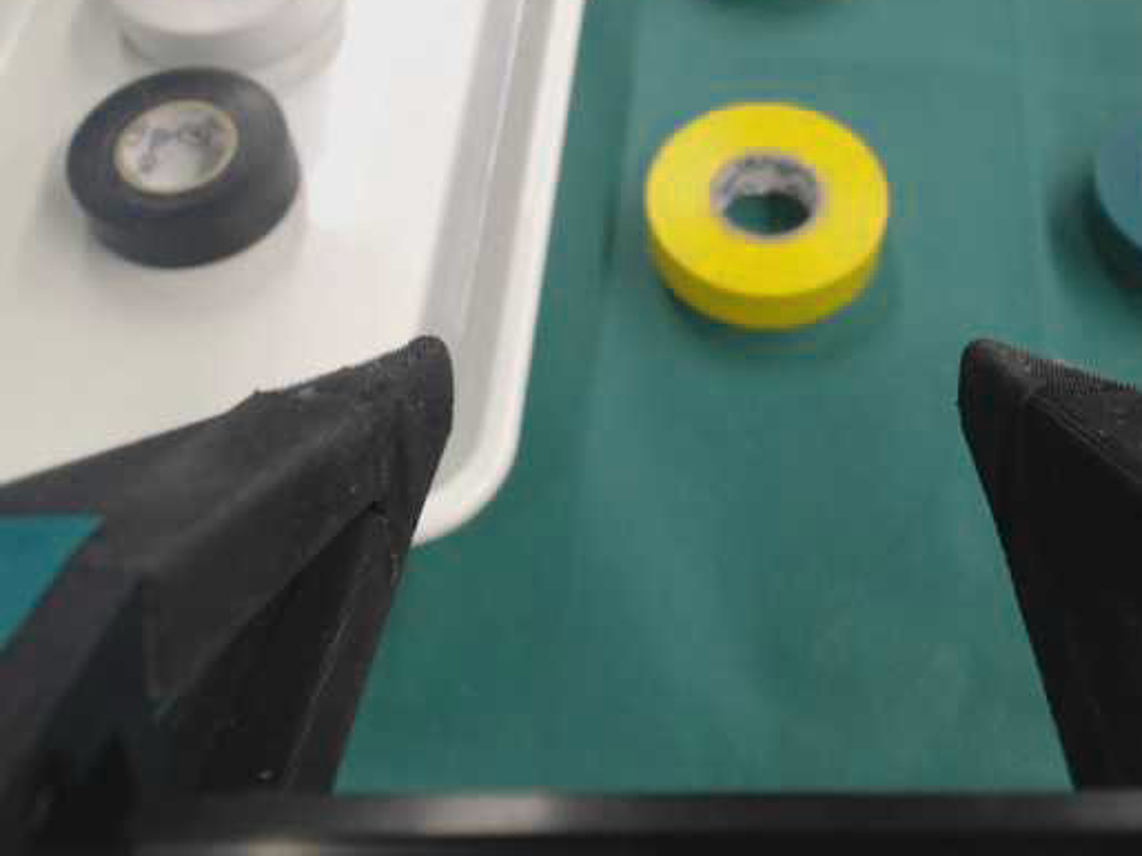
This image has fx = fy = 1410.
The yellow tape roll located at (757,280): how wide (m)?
about 0.073 m
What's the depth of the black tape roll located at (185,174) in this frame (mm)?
about 451 mm
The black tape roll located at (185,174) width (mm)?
about 65 mm
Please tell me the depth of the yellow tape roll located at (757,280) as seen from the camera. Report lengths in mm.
about 419 mm
